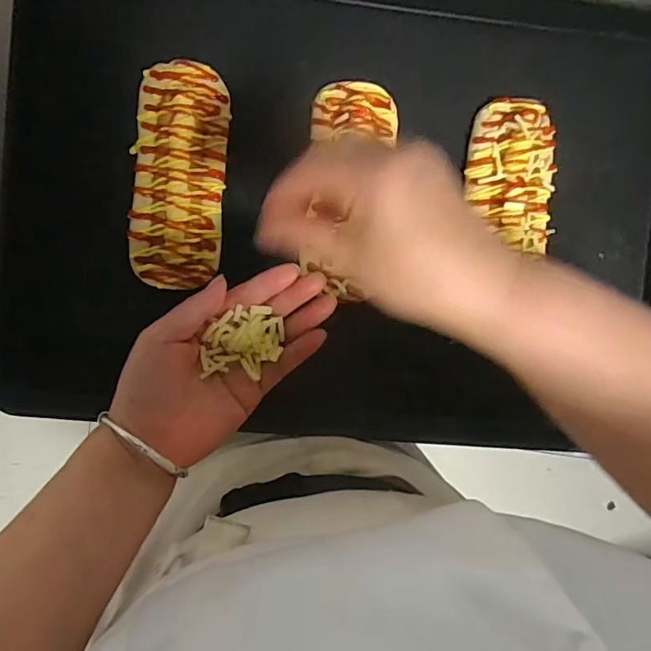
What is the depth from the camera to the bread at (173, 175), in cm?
42.6
